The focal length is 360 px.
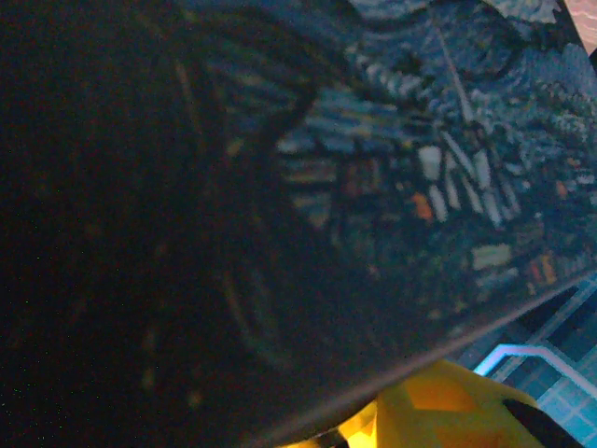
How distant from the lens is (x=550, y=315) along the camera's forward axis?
622 mm

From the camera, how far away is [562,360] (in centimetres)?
60.2

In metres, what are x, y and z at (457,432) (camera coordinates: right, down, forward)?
(0.024, 0.031, 0.053)

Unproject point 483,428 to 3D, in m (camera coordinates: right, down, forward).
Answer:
(0.028, 0.031, 0.054)

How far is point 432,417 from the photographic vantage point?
5.6 centimetres

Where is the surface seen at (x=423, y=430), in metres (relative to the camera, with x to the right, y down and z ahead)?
(0.019, 0.031, 0.055)

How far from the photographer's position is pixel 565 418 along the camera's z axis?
0.583 metres

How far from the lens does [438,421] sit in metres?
0.055

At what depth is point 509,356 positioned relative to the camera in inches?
25.41

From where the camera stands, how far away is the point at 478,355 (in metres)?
0.674

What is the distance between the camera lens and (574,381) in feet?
1.930

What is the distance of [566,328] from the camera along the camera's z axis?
0.607 m
